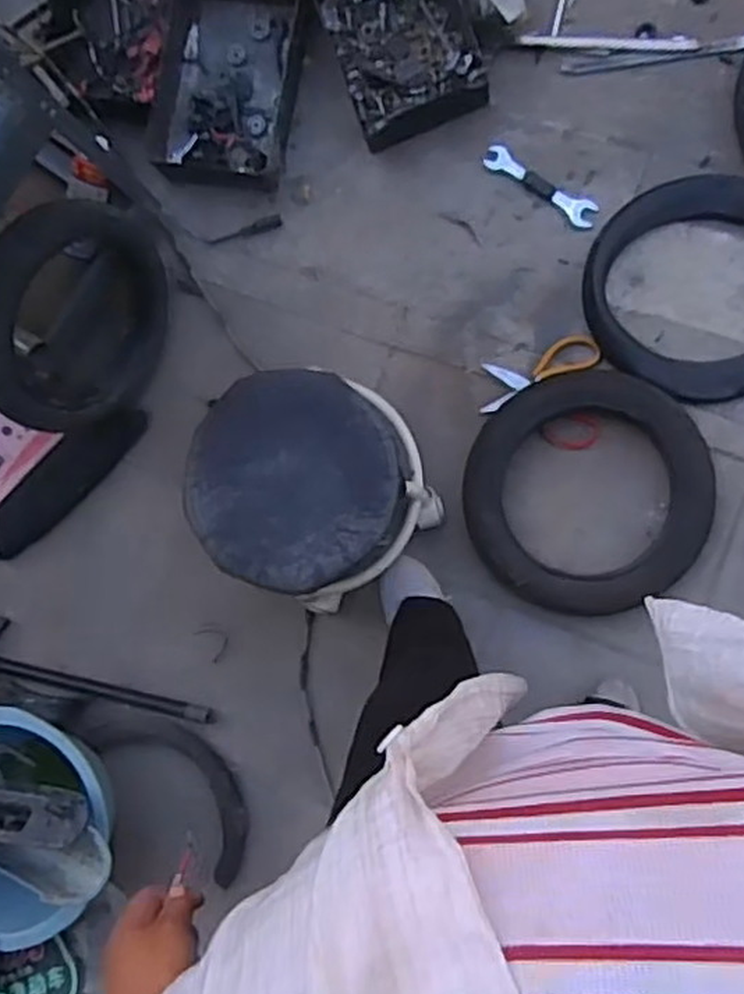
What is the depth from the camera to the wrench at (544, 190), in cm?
136.7
